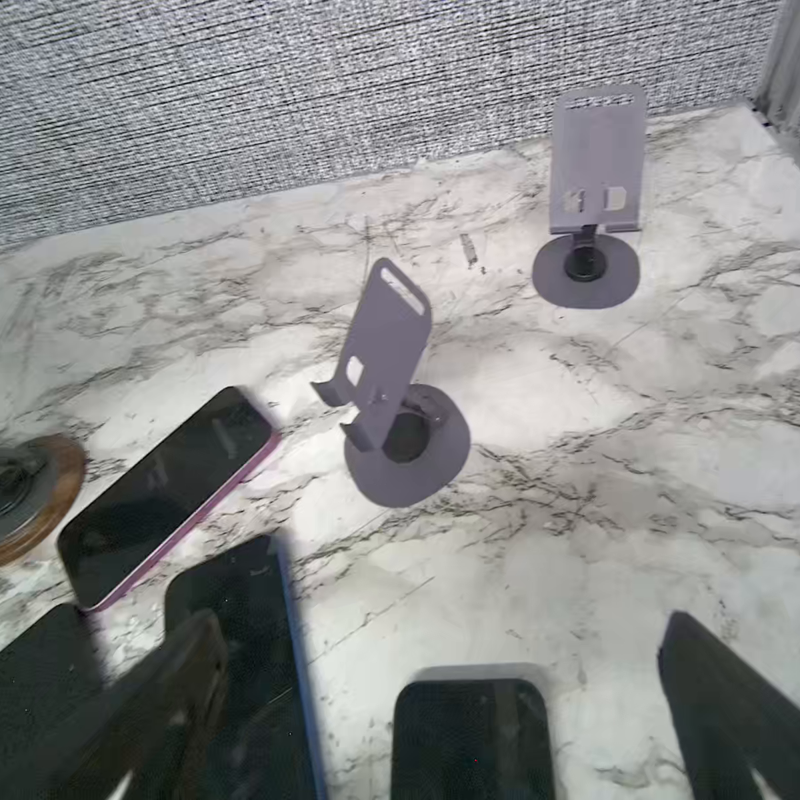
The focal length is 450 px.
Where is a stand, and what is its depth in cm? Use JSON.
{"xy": [407, 445], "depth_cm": 29.7}
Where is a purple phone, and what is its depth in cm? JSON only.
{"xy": [136, 521], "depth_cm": 30.3}
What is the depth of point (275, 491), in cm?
30.7
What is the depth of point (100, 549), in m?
0.29
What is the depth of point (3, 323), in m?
0.48
